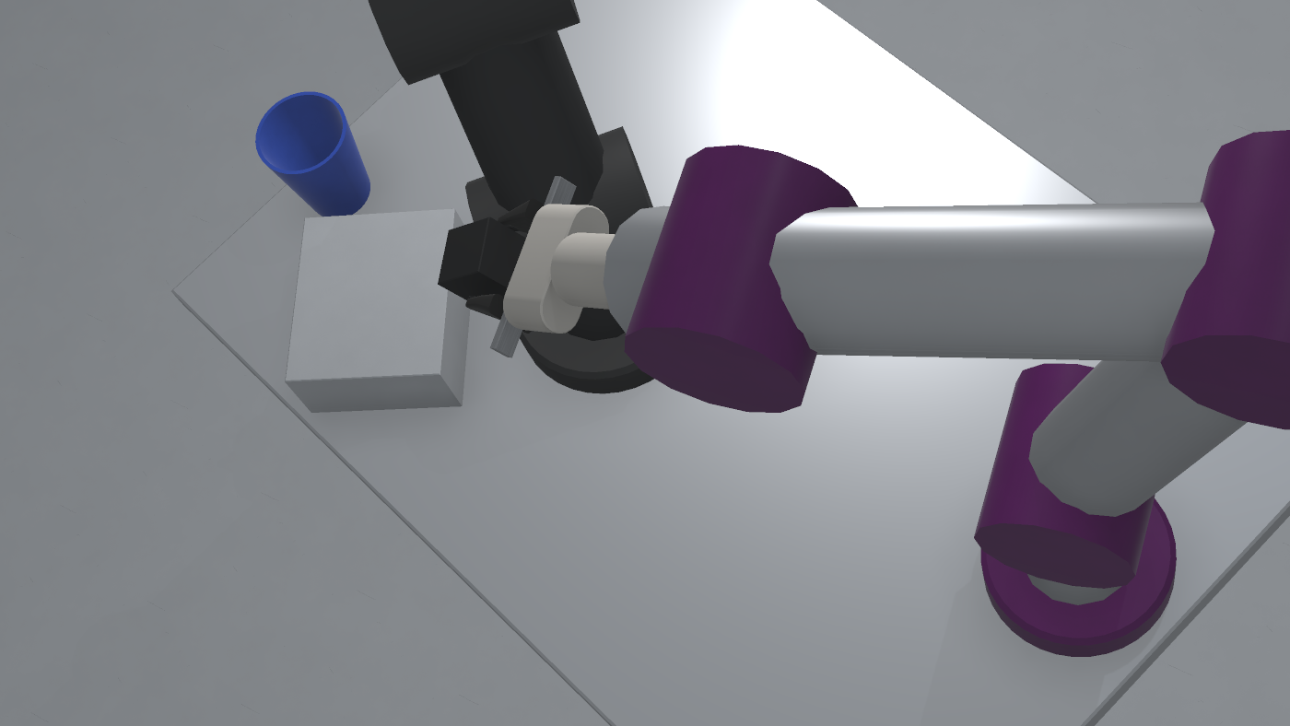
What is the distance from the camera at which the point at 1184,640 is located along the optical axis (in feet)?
6.806

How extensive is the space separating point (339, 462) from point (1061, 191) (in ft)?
3.333

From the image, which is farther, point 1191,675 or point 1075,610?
point 1191,675

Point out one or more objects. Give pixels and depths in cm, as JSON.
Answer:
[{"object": "box", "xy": [377, 314], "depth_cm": 159.9}]

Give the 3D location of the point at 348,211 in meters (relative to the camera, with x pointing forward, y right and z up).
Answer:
(1.706, -0.238, 0.122)

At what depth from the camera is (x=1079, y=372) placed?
50.96 inches

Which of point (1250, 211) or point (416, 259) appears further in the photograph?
point (416, 259)

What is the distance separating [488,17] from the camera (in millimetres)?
1328

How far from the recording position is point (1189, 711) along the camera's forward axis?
2045mm

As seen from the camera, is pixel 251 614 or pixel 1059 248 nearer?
pixel 1059 248

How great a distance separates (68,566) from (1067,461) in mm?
1443

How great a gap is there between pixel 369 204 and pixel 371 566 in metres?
0.667

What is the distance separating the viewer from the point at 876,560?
4.938 ft

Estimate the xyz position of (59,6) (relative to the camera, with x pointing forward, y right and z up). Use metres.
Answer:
(2.688, -0.742, 0.452)

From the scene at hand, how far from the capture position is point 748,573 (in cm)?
152.0

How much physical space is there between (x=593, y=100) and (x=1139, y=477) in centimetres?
67.5

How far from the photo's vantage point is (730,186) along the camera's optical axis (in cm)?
109.8

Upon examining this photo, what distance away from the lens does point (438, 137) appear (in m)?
1.728
